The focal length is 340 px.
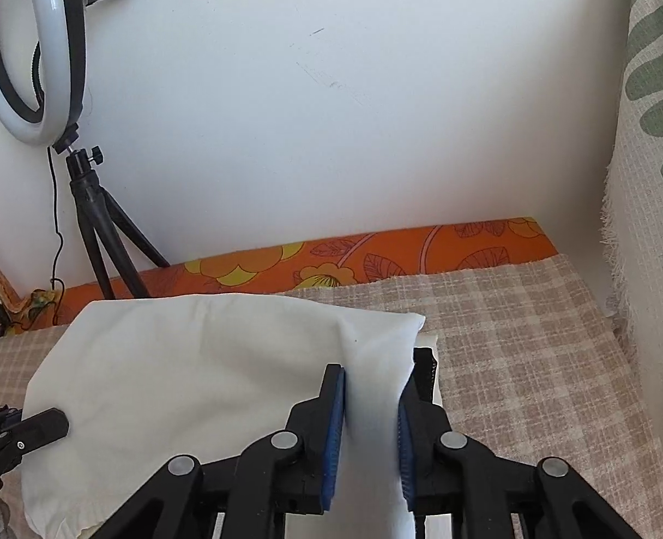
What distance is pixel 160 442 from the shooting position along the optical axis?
0.479ft

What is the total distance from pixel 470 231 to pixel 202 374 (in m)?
0.337

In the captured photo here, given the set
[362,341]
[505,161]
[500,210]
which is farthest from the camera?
[500,210]

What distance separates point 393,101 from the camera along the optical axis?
28.8 centimetres

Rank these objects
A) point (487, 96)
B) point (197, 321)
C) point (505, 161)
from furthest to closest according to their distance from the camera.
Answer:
1. point (505, 161)
2. point (487, 96)
3. point (197, 321)

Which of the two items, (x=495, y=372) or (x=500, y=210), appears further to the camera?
(x=500, y=210)

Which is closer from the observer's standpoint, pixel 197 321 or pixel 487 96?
pixel 197 321

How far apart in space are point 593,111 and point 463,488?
16.29 inches

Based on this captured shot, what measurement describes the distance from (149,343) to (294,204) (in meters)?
0.234

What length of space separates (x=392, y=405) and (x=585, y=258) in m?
0.512

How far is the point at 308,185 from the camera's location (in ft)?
1.157

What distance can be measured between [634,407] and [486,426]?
0.144 m

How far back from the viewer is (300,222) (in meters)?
0.385

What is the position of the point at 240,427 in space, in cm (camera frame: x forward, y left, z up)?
(13.9, 4.3, -7.1)

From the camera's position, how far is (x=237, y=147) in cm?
31.7

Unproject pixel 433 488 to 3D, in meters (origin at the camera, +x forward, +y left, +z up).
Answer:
(0.059, -0.021, -0.047)

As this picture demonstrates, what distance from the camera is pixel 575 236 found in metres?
0.399

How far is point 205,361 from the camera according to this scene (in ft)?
0.530

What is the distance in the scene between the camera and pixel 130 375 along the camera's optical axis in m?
0.169

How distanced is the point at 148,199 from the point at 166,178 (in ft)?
0.129

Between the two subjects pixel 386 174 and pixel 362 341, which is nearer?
pixel 362 341

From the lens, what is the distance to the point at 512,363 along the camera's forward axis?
0.809ft

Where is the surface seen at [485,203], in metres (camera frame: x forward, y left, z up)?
(0.370, -0.182, 0.082)
